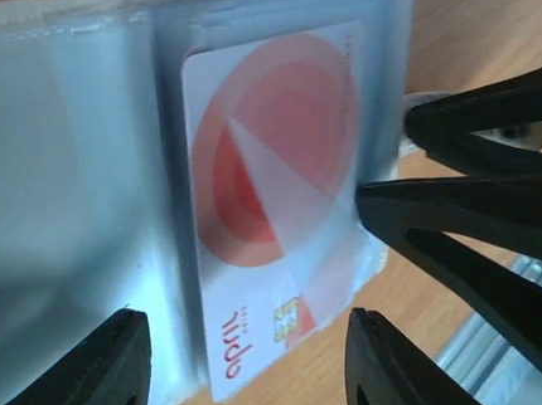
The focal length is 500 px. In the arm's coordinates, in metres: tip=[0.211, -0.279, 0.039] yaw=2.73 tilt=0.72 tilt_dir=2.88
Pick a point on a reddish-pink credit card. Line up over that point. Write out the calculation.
Reddish-pink credit card: at (274, 179)
Where the gripper would land: (189, 290)
Offset right in the picture ≈ 0.023 m
Offset up in the picture ≈ 0.021 m
Picture right, in the arm's axes = (cos(yaw), sin(yaw)) = (cos(2.73), sin(2.73)) = (-0.916, 0.400)
Picture up, in the arm's axes = (-sin(yaw), cos(yaw)) = (-0.400, -0.916)
Move = offset right * picture right + offset up * picture up = 0.023 * (-0.916, 0.400) + 0.021 * (-0.400, -0.916) = (-0.029, -0.010) m
Goal = tip + move = (0.211, -0.279) + (-0.029, -0.010) = (0.182, -0.289) m
Length of the move = sqrt((-0.029)^2 + (-0.010)^2) = 0.031 m
Lined up already (within 0.02 m)? 0.031 >= 0.02, so no
